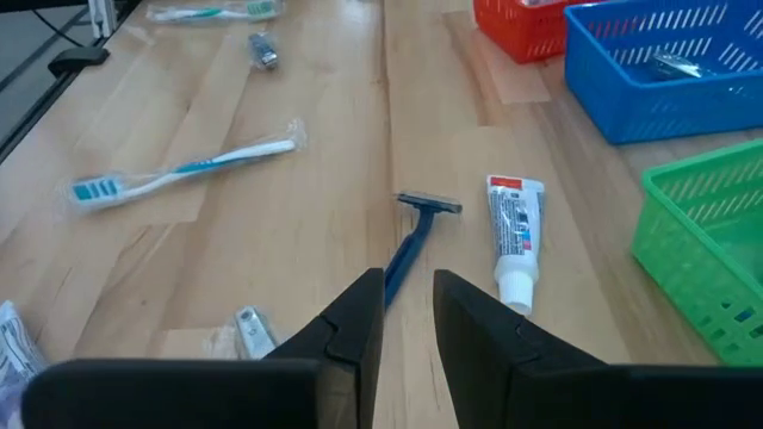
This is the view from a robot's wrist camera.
Prompt: Right or left? Which way must the white toothpaste tube be moved for it to appear horizontally centred in the photo?
Response: Left.

Prompt: The white toothpaste tube at pixel (514, 238) needs to end up where the blue razor at pixel (410, 243) is; how far left/right, up/down and forward/back should it go by the camera's axes?
Response: 5.6 centimetres to the left, then 0.4 centimetres down, then 2.3 centimetres forward.

